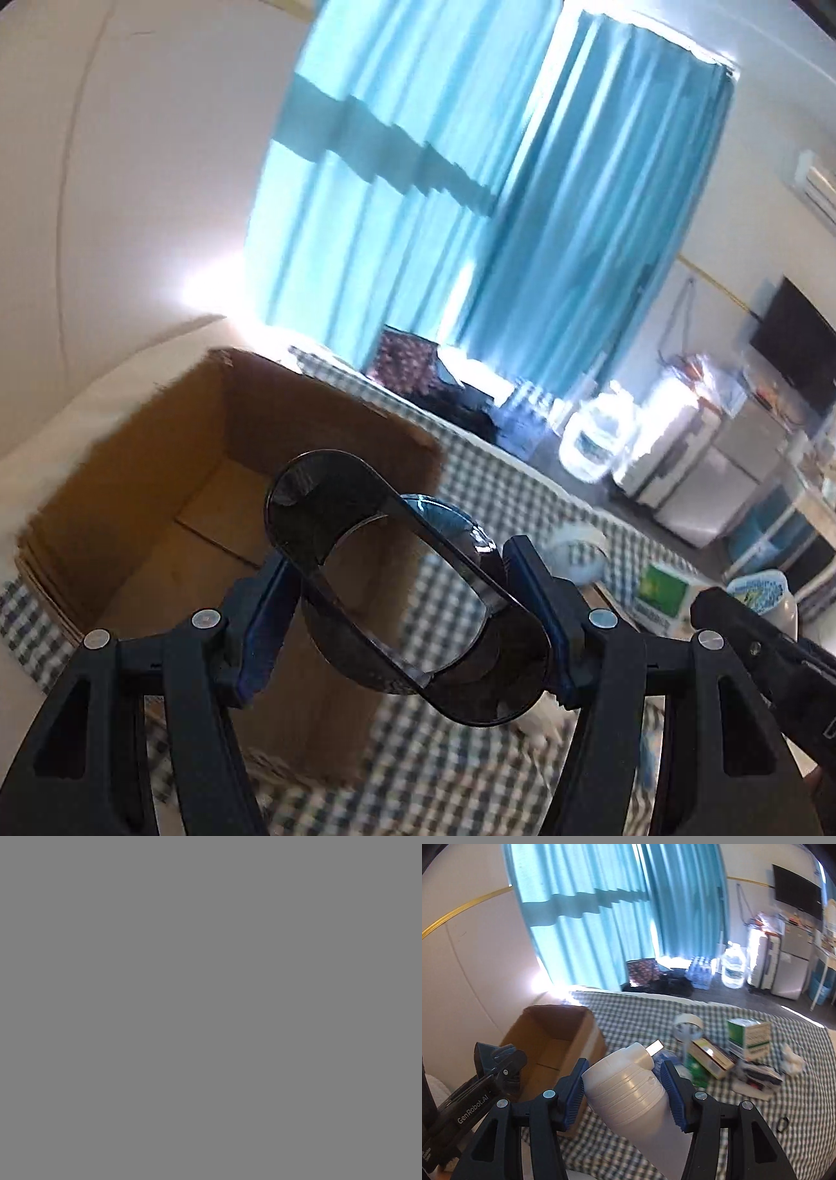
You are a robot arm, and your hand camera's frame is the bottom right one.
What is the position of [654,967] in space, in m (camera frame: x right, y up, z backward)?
(0.272, 0.477, -1.713)

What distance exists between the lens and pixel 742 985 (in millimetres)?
1447

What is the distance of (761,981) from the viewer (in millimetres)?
1259

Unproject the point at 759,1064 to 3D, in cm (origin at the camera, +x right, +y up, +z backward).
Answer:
(26.7, -10.3, -25.1)

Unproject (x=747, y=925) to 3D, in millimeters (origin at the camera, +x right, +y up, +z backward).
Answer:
(1252, 926, -1242)

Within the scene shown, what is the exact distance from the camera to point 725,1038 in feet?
1.245

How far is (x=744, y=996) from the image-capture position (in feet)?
4.495

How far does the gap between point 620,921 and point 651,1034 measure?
1245mm

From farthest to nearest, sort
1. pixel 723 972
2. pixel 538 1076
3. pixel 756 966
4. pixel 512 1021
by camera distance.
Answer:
pixel 723 972, pixel 756 966, pixel 512 1021, pixel 538 1076

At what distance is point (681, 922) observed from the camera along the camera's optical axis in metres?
1.702

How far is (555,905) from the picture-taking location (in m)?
0.740

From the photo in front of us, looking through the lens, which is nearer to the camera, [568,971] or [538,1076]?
[538,1076]

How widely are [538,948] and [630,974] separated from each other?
103.7 centimetres

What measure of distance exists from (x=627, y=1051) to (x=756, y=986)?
5.956 ft

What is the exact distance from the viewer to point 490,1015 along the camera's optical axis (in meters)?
0.472

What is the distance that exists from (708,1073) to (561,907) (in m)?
1.044

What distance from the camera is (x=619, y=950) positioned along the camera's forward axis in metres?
1.335

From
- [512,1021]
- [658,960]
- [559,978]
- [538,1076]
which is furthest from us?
[658,960]

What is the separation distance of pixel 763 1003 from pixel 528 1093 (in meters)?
1.857

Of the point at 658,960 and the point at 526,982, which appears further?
the point at 658,960

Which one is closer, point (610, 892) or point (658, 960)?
point (610, 892)

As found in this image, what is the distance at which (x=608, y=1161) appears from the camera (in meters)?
0.218

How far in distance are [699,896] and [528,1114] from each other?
2.074 m
